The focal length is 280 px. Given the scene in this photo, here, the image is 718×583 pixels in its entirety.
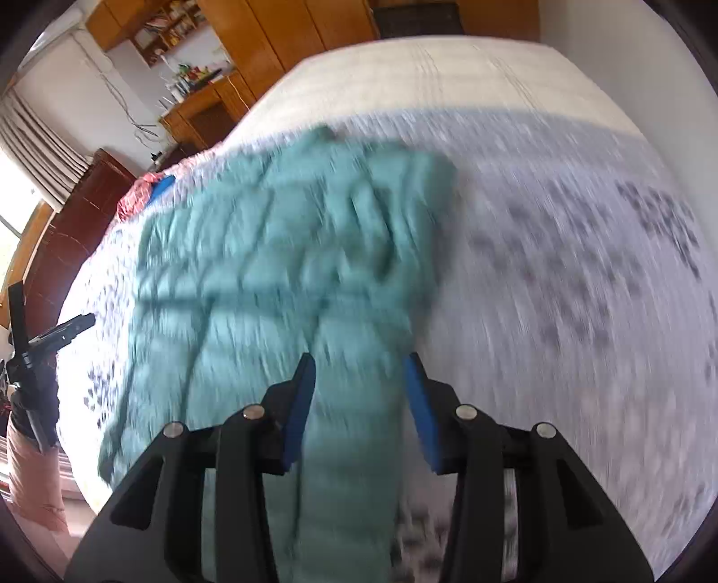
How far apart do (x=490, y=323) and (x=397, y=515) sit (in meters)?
0.172

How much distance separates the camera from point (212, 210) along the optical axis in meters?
0.375

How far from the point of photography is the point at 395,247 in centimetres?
25.6

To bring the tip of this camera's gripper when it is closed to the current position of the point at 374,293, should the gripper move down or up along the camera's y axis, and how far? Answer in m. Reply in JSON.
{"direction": "up", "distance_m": 0.040}

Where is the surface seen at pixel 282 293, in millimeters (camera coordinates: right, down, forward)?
(-76, -5, 268)

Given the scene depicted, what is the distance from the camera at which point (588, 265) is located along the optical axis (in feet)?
0.627

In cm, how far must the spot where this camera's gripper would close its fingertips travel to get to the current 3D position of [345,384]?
9.3

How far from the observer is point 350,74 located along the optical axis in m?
0.569

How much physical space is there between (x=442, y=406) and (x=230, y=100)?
2.659 m

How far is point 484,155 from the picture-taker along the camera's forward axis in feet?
1.017

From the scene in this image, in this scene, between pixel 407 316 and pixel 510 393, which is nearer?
pixel 510 393

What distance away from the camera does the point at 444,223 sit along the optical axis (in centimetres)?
26.5

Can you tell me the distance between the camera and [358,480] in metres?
0.180

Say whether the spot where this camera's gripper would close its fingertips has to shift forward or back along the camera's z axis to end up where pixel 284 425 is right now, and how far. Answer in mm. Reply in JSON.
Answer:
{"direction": "back", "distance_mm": 53}

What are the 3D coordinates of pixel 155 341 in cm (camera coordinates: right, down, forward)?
(-28.0, 6.0, 30.1)

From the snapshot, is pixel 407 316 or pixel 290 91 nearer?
pixel 407 316

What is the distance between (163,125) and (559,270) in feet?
10.837

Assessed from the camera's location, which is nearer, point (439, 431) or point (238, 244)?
point (439, 431)

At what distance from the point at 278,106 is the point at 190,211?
41.1 cm

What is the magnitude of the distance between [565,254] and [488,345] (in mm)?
122

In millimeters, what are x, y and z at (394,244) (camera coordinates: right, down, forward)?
(32, -50, 258)

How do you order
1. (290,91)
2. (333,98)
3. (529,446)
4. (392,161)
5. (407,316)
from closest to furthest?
1. (529,446)
2. (407,316)
3. (392,161)
4. (333,98)
5. (290,91)

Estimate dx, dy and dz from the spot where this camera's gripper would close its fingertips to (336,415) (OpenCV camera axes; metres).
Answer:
(-0.020, 0.057, 0.077)

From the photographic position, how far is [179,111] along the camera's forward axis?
179.9 centimetres

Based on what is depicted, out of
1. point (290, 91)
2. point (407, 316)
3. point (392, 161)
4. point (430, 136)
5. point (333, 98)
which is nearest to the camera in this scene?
point (407, 316)

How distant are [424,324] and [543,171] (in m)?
0.265

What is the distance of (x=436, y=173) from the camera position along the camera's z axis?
0.859 ft
